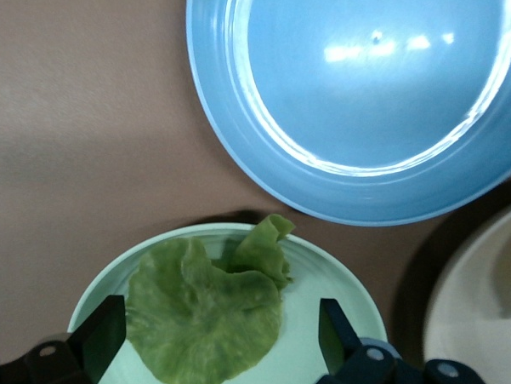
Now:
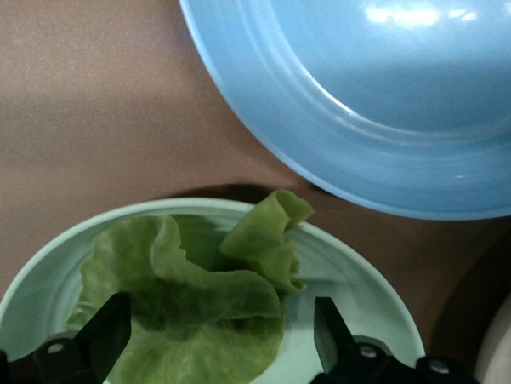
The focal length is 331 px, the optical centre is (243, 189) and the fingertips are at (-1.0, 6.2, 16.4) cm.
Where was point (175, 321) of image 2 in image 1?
[200, 315]
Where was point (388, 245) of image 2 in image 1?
[352, 247]
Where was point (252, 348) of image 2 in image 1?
[259, 332]
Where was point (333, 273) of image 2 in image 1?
[313, 269]
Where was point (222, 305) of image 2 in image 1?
[236, 299]
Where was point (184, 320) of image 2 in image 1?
[207, 314]
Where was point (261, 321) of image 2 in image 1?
[265, 309]
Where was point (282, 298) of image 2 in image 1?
[279, 290]
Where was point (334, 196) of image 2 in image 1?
[308, 215]
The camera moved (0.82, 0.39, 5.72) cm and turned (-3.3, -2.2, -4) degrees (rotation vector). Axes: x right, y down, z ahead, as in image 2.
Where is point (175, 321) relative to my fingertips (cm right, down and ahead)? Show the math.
Same point in image 1: (200, 315)
Lens distortion: small
With the camera's turn undone = (200, 315) rotated by (3.3, 2.2, 4) degrees = (206, 290)
Disparity in x = 206 - 175 = 31 px
Pixels from centre = 206 - 243 = -37 px
Depth = (focal length * move right - pixels from centre * move ahead) / disparity = (331 * 0.82 - (-37) * 5.72) / 31 = (271.42 - (-211.64)) / 31 = 483.06 / 31 = 15.6 cm
Right of the camera = (x - centre x) * depth / focal length = (175 - 243) * 15.6 / 331 = -3.2 cm
Down from the camera = (y - centre y) * depth / focal length = (321 - 189) * 15.6 / 331 = 6.2 cm
Offset = (right, down, depth) - fingertips = (-3.2, 6.2, 15.6) - (-1.0, 6.2, 16.4) = (-2.2, 0.0, -0.8) cm
Between the fingers? maybe
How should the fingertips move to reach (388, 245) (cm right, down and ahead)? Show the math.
Same point in image 1: (352, 247)
Lens distortion: small
With the camera's turn undone = (352, 247) rotated by (3.3, 2.2, 4) degrees = (362, 236)
Disparity in x = 362 - 388 = -26 px
Pixels from centre = 362 - 243 = 119 px
Depth = (focal length * move right - pixels from centre * move ahead) / disparity = (331 * 0.82 - 119 * 5.72) / (-26) = (271.42 - 680.68) / (-26) = -409.26 / (-26) = 15.7 cm
Right of the camera = (x - centre x) * depth / focal length = (388 - 243) * 15.7 / 331 = 6.9 cm
Down from the camera = (y - centre y) * depth / focal length = (245 - 189) * 15.7 / 331 = 2.7 cm
Offset = (right, down, depth) - fingertips = (6.9, 2.7, 15.7) - (-1.0, 6.2, 16.4) = (7.9, -3.5, -0.7) cm
Between the fingers? no
